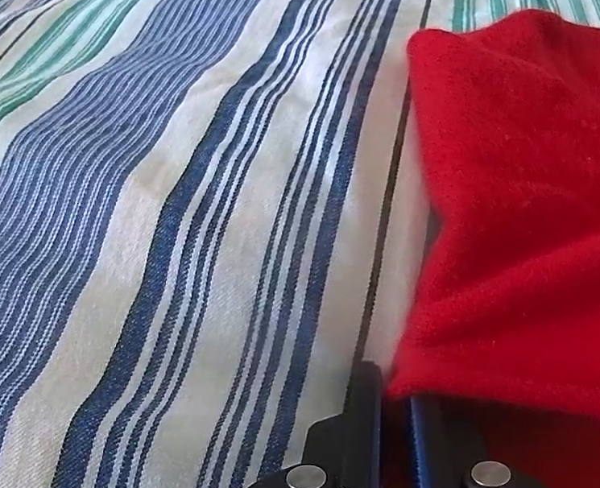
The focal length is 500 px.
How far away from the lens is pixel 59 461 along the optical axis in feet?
0.288

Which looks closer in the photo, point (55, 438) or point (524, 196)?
point (55, 438)

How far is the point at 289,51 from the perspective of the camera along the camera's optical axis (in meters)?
0.176

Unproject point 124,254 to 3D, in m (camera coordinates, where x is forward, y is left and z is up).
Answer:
(0.120, 0.045, -0.003)

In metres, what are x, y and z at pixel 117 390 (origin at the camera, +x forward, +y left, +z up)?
(0.098, 0.040, -0.031)

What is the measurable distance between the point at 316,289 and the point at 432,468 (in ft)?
0.168

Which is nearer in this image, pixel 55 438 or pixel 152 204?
pixel 55 438

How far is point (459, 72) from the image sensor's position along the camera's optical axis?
0.465 feet

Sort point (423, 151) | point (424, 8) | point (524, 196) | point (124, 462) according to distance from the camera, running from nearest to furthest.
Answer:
point (124, 462)
point (524, 196)
point (423, 151)
point (424, 8)

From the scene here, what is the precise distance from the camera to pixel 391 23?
19.2 centimetres

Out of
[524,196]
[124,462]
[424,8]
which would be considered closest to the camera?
[124,462]

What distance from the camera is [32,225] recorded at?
0.127 metres

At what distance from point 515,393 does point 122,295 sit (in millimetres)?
90

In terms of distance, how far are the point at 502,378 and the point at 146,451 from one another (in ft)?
0.239

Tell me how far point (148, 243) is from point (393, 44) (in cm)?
12.1

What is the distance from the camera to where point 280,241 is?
0.122 metres

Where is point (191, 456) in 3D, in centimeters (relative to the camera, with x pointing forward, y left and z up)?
(9.0, 2.2, -4.1)

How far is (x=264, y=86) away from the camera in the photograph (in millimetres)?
162

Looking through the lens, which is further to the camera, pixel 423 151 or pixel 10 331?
pixel 423 151

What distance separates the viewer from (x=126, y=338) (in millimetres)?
106

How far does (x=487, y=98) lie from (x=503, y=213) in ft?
0.146

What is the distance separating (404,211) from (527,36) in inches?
3.80

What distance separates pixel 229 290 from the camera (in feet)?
0.372
